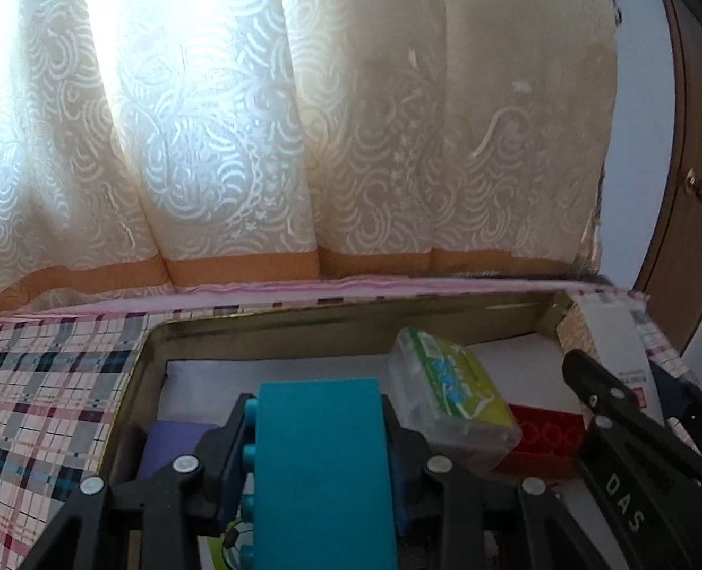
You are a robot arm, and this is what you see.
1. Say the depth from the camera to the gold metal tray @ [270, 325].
180 mm
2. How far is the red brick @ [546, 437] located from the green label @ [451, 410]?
72 mm
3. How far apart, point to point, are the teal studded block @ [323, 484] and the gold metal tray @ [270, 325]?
117 mm
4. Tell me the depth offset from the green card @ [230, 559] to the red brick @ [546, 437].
58 mm
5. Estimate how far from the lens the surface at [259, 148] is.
213 mm
